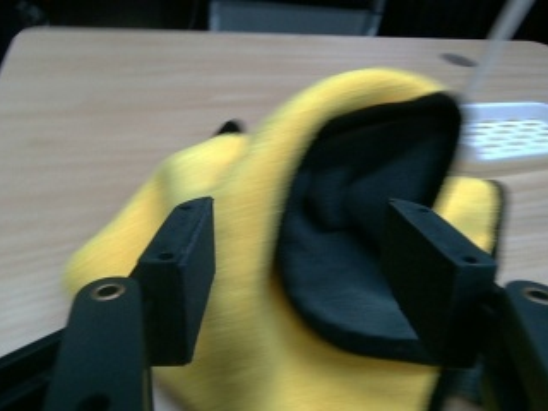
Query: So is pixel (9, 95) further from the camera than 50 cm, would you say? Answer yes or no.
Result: No.
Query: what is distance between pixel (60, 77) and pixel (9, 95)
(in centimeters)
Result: 4.9
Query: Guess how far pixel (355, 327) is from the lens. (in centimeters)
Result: 15.1
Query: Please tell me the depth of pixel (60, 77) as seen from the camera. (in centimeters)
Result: 33.8
